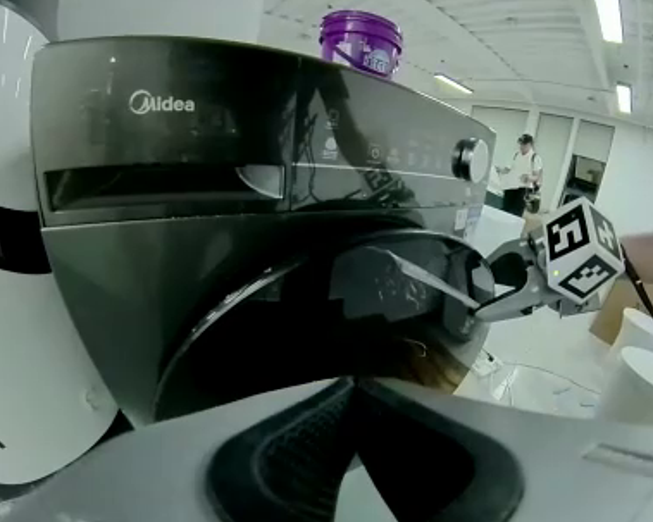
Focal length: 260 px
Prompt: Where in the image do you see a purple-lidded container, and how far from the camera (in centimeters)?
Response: (x=362, y=38), 36.2 cm

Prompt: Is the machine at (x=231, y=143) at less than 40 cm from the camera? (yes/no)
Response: Yes.

